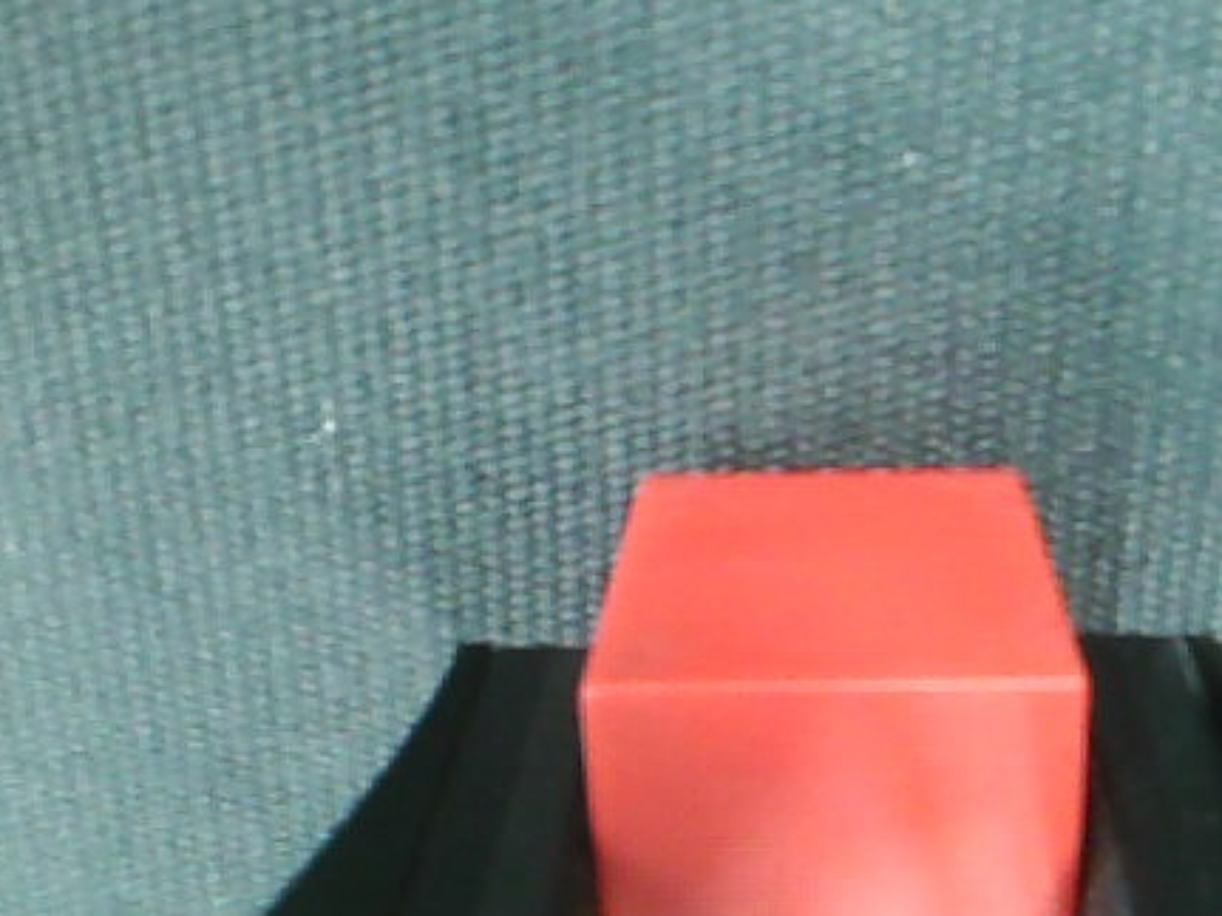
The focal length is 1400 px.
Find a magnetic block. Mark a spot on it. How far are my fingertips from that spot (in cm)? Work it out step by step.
Where the fingertips would meet: pixel (821, 702), depth ≈ 12.0 cm
Magnetic block: pixel (834, 693), depth ≈ 8.9 cm
Ahead = object depth - fingertip depth = 8.9 - 12.0 = -3.1 cm
Right of the fingertips ≈ 0.1 cm
Down from the fingertips ≈ -0.8 cm
Total distance = sqrt(ahead^2 + right^2 + down^2) = sqrt((-3.1)^2 + 0.1^2 + (-0.8)^2) = 3.2 cm
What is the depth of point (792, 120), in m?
0.118
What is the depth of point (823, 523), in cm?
11.1
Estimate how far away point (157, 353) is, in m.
0.124
